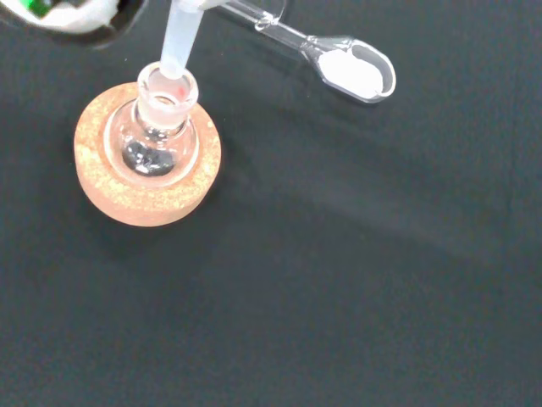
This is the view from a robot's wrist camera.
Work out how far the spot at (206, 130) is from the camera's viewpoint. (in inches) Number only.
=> 11.7
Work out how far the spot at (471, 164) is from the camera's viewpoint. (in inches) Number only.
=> 15.4
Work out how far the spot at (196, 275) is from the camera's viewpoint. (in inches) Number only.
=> 11.9
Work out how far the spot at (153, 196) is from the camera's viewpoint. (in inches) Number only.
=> 11.0
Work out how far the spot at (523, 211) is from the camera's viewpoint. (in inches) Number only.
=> 15.5
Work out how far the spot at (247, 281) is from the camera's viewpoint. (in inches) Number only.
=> 12.2
